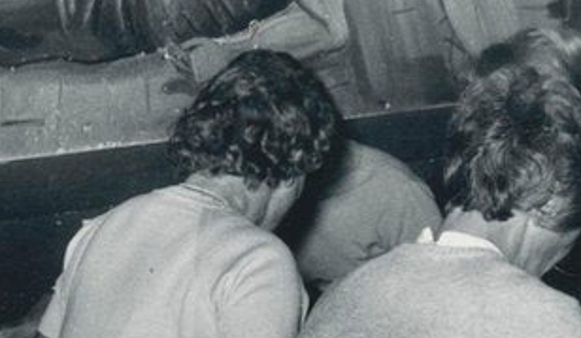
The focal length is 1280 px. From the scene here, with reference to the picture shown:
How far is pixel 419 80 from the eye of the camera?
16.5 feet

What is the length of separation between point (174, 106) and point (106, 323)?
7.62 feet

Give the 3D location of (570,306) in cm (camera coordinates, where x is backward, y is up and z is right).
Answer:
(-164, -18, 36)

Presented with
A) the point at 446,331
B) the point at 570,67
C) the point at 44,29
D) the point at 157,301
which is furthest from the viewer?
the point at 44,29

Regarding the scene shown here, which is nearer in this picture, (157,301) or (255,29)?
(157,301)

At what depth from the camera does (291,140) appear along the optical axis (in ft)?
8.19

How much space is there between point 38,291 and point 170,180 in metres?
0.61

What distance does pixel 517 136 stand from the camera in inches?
74.9

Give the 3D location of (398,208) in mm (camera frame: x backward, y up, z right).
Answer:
(-3622, -112, 308)

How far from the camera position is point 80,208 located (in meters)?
4.42

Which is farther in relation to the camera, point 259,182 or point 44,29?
point 44,29

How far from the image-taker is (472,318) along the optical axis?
1.65 m

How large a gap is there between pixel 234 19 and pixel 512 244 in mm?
2946

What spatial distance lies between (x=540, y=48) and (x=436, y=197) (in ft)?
2.19

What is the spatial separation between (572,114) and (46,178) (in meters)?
2.75

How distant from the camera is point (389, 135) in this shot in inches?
195

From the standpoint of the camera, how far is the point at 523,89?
1.94 metres

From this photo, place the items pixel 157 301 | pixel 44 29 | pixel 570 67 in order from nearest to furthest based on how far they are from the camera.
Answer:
pixel 157 301
pixel 570 67
pixel 44 29

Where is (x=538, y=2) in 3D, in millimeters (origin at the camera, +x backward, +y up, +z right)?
(-5303, 694, 1035)

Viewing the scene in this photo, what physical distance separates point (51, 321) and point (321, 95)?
70 centimetres

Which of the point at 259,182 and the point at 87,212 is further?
the point at 87,212

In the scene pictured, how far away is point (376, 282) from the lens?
179 cm

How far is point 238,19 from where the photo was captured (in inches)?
185
